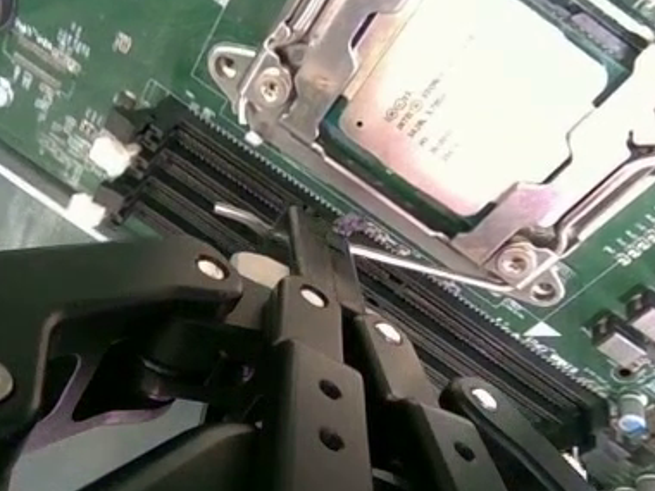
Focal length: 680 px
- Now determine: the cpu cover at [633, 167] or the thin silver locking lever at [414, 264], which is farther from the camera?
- The thin silver locking lever is the more distant one.
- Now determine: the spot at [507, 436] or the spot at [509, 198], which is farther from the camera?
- The spot at [509, 198] is the more distant one.
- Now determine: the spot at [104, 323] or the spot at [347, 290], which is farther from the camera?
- The spot at [347, 290] is the more distant one.
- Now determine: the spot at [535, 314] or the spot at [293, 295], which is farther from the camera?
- The spot at [535, 314] is the more distant one.
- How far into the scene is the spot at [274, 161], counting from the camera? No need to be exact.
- Its depth is about 7 in.
